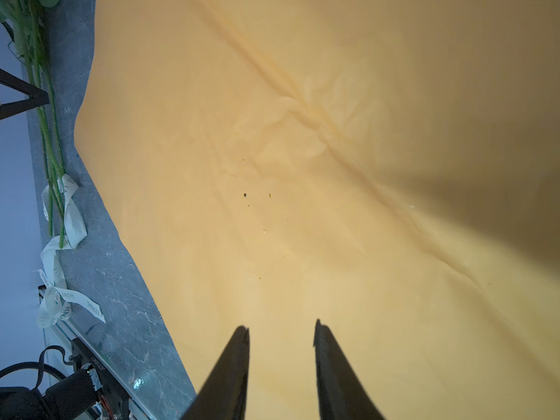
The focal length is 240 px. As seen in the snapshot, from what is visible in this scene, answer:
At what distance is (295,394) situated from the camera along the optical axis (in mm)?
203

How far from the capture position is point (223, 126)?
0.662 feet

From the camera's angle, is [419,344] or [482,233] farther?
[419,344]

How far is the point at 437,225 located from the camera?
131 millimetres

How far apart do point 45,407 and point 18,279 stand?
33.7cm

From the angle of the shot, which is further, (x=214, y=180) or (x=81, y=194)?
(x=81, y=194)

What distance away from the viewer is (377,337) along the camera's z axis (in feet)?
0.52

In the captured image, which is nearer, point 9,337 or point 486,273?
point 486,273

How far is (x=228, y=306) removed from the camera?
0.759ft

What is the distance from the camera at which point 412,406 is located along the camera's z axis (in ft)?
0.50

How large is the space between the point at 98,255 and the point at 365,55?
44.3 centimetres

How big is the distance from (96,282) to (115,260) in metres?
0.09

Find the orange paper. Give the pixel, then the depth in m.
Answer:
(305, 182), 0.168 m

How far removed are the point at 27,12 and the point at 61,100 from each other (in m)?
0.12

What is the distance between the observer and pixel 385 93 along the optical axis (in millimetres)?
134

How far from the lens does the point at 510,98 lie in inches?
4.25

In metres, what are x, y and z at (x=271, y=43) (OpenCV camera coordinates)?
(-0.006, -0.111, 0.167)

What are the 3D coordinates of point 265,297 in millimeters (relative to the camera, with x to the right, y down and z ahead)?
(-12, 69, 205)

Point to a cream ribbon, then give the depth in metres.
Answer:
[63, 292], 0.470 metres
